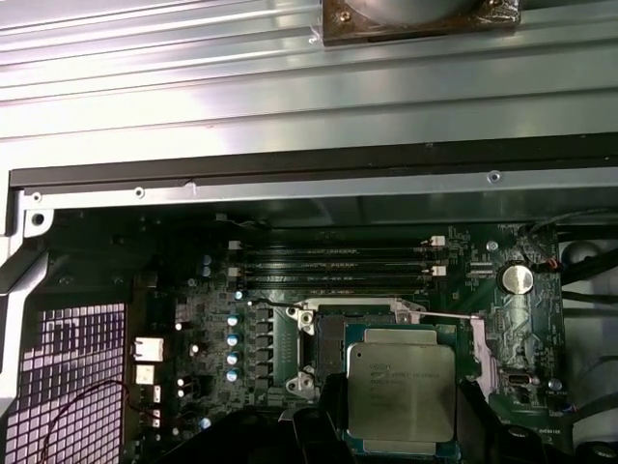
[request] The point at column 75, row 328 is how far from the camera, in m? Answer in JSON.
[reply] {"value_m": 0.23}
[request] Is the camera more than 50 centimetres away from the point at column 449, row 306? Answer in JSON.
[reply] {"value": false}
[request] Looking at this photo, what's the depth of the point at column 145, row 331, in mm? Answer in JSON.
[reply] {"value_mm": 291}
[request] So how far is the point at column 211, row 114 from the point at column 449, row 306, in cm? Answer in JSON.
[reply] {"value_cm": 25}
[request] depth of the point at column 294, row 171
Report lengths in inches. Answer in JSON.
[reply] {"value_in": 6}
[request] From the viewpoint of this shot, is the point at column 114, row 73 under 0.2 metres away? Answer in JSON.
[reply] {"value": false}
